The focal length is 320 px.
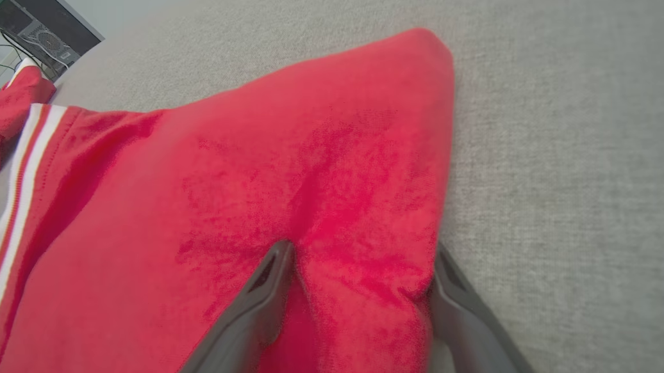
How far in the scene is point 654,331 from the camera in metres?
0.057

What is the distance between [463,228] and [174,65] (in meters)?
0.246

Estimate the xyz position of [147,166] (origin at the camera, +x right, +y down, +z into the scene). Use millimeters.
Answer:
(-75, -8, 134)

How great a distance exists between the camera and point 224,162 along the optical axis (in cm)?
11.3

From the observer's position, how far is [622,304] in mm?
62

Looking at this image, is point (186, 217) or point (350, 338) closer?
point (350, 338)

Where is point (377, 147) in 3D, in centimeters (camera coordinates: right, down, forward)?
(1.4, -1.2, 9.8)

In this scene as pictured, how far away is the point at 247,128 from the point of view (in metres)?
0.113

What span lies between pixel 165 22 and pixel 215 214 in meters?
0.325

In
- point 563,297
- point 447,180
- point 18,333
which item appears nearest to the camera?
point 563,297

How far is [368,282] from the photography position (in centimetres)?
8.5

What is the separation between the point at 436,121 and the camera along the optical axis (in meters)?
0.096

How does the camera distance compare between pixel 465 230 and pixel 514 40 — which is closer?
pixel 465 230

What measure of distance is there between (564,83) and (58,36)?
1.758 m

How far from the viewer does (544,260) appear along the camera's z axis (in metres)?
0.073

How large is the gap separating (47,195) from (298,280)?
122mm

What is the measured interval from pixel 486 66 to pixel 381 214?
0.219 ft

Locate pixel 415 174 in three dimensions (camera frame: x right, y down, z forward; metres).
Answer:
(0.024, -0.004, 0.093)

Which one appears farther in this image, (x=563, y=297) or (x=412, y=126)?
(x=412, y=126)

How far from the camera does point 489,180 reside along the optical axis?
9.0cm

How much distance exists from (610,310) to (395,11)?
0.486 feet

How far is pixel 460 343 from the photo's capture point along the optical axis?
0.065m

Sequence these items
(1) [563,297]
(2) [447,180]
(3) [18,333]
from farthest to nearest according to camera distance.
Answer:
(3) [18,333] → (2) [447,180] → (1) [563,297]
